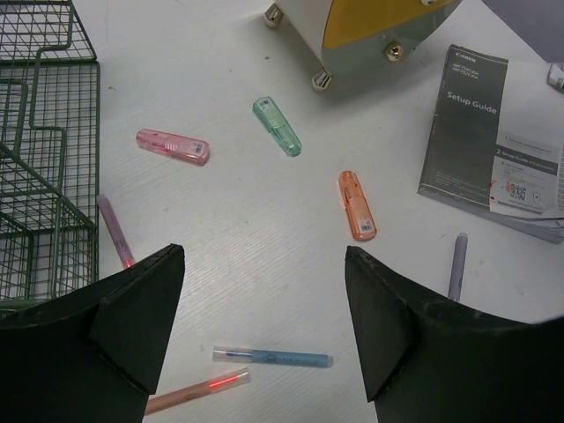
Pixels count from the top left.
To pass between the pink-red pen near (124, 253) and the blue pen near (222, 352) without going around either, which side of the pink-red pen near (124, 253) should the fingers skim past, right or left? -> right
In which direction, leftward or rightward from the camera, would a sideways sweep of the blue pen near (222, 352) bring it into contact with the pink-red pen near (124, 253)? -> leftward
